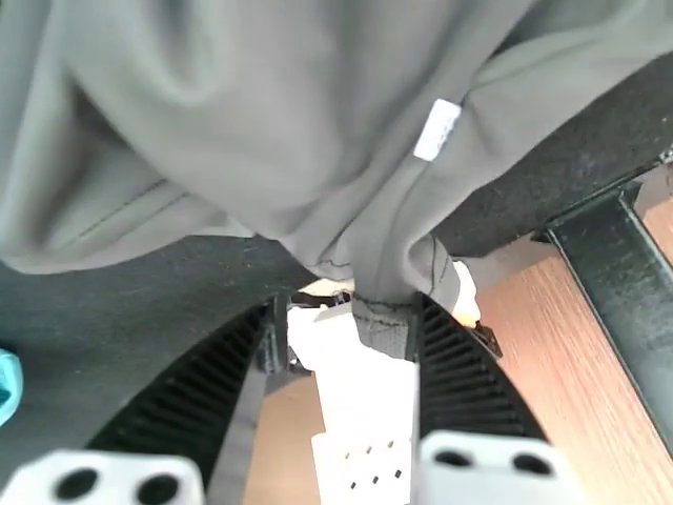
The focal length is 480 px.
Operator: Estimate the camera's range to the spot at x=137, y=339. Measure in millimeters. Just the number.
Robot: 223
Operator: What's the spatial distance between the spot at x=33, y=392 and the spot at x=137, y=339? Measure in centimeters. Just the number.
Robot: 6.6
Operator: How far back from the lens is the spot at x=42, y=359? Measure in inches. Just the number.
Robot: 8.7
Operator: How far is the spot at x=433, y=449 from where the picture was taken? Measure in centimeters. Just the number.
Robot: 7.9
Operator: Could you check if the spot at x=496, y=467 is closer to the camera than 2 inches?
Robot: no
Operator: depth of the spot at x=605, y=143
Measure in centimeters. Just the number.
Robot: 18.1
